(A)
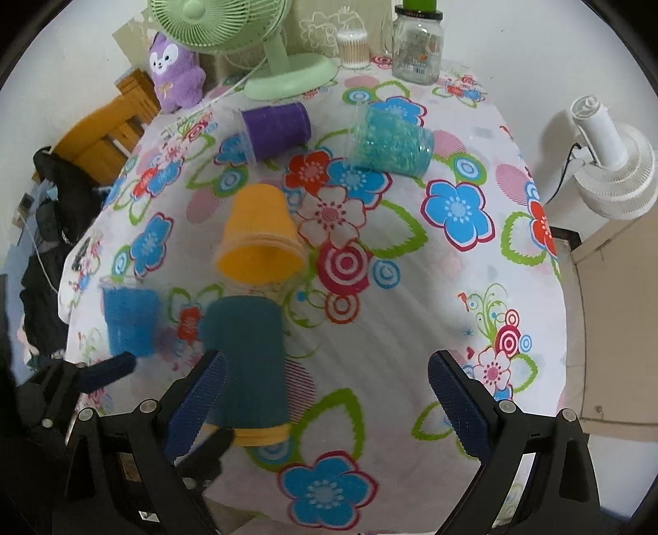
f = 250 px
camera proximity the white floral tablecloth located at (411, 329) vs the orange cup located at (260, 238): the orange cup
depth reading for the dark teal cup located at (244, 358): 16.7 centimetres
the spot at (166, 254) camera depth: 26.7 centimetres
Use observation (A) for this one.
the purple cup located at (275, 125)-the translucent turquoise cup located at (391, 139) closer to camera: the translucent turquoise cup
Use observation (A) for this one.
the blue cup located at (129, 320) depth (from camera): 19.3 centimetres
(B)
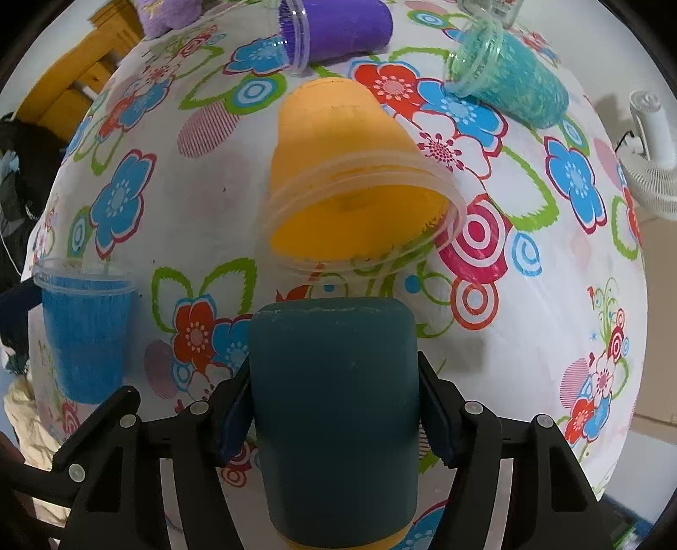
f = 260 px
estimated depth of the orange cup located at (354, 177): 6.0 centimetres
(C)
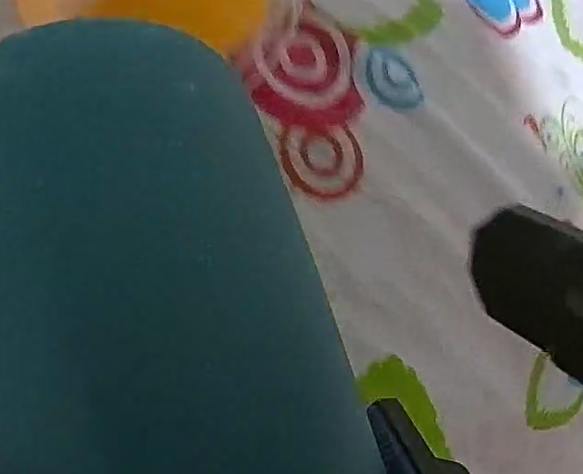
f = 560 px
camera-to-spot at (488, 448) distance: 18.5 centimetres
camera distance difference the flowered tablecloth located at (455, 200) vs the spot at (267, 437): 13.2 centimetres
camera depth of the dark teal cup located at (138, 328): 6.9 centimetres
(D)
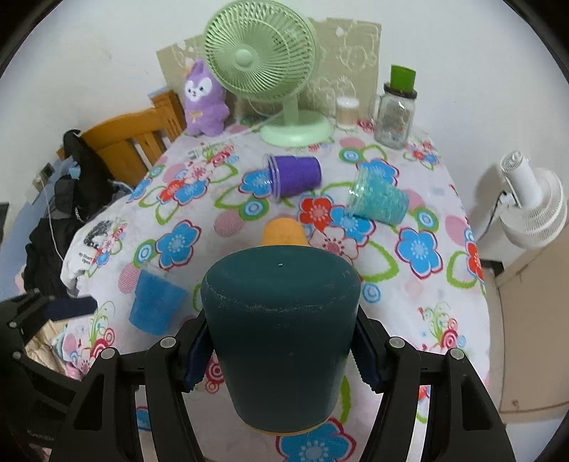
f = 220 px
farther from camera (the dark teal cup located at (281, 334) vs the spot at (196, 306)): the spot at (196, 306)
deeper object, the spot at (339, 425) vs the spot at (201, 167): the spot at (201, 167)
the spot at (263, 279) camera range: 8.5 centimetres
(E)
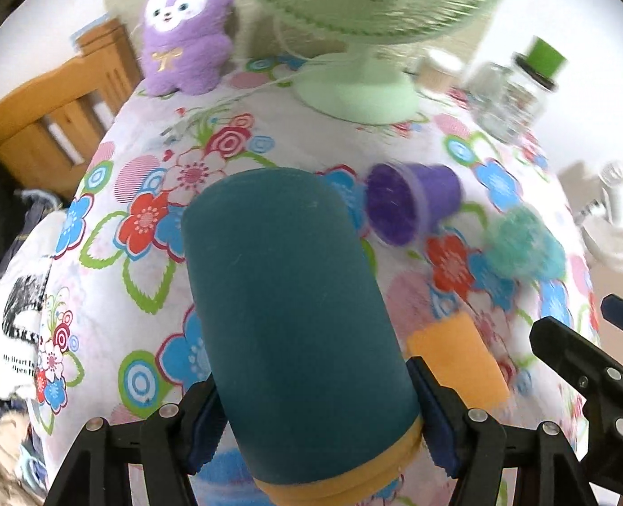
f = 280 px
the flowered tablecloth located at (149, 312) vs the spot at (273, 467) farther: the flowered tablecloth located at (149, 312)
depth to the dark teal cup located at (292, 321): 7.0 centimetres
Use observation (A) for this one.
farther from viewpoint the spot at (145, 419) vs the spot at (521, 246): the spot at (521, 246)
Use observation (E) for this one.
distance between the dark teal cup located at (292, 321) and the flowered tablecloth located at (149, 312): 19.4 centimetres
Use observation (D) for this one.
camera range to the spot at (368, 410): 17.6 centimetres
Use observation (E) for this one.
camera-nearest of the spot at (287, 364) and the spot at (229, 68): the spot at (287, 364)
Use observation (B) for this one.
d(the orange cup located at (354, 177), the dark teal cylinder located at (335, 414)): 7.3 centimetres
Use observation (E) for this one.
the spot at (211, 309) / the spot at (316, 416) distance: 4.2 centimetres
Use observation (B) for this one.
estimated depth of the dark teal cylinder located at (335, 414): 8.1 centimetres
